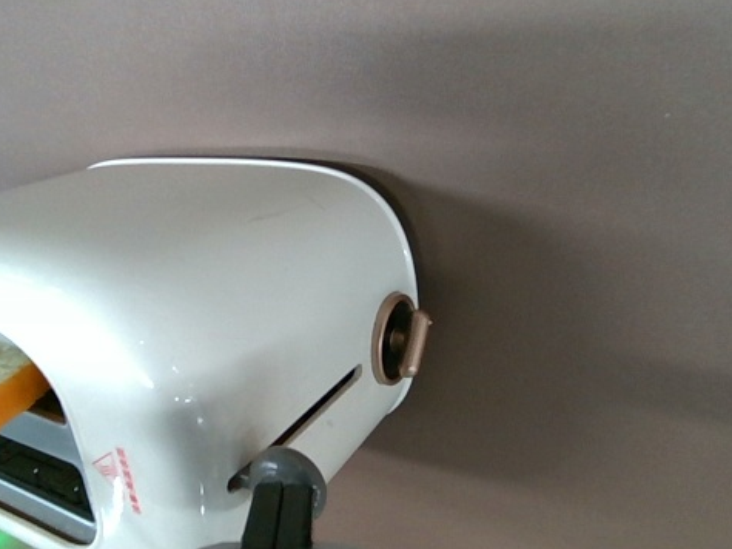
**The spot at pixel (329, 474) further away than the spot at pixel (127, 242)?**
yes

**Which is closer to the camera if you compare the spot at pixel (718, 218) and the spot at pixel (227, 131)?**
the spot at pixel (718, 218)

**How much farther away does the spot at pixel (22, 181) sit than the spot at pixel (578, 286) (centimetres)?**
15.0 cm

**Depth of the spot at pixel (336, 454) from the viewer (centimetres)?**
23.2 cm

